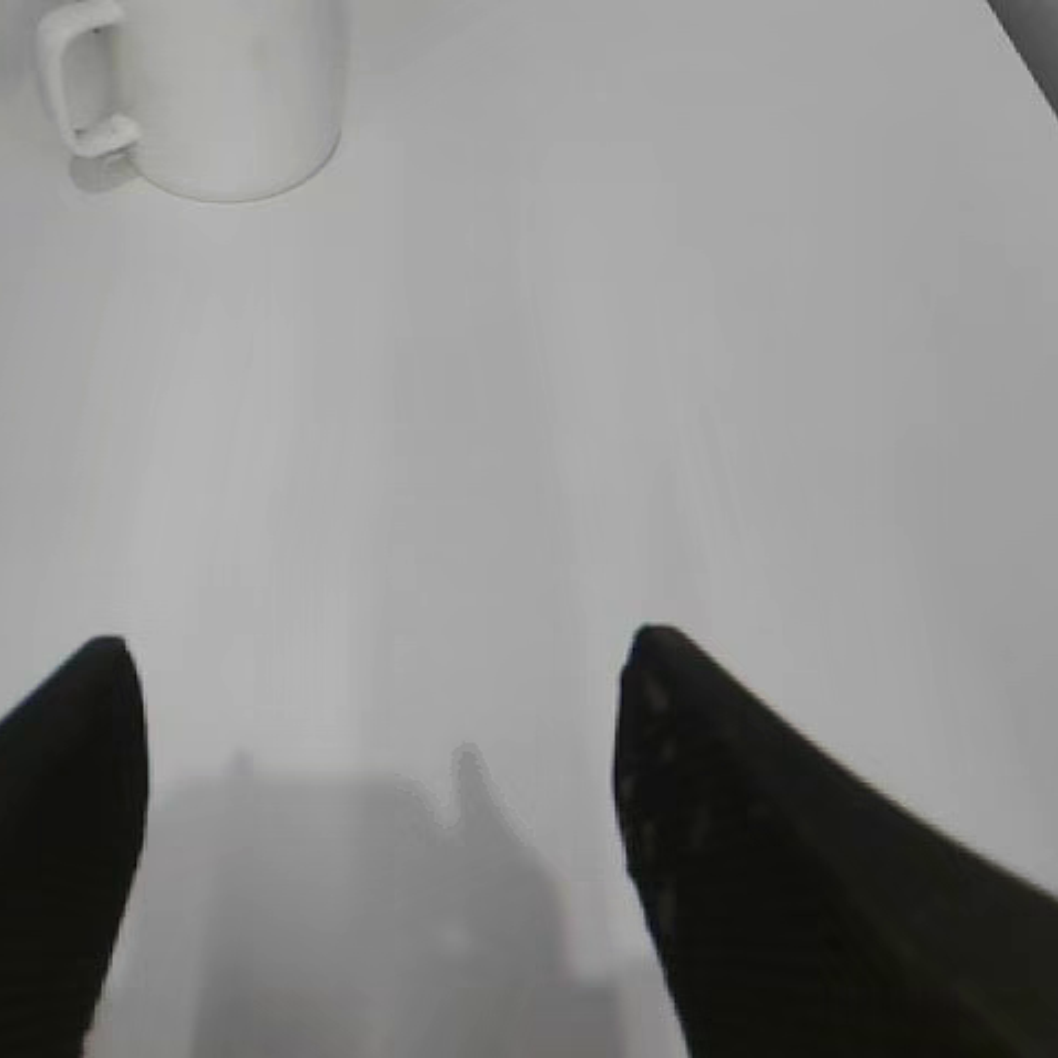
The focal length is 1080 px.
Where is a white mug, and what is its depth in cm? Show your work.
Pixel: (230, 87)
Opposite edges: (47, 101), (342, 101)
Span in the image = 342 - 47 = 295 px
Actual span ≈ 11.0 cm
Depth = focal length · actual span / span in the image = 1080 · 11.0 / 295 = 40.3 cm
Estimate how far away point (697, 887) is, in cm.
9.5
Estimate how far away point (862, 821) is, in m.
0.080
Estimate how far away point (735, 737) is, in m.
0.092
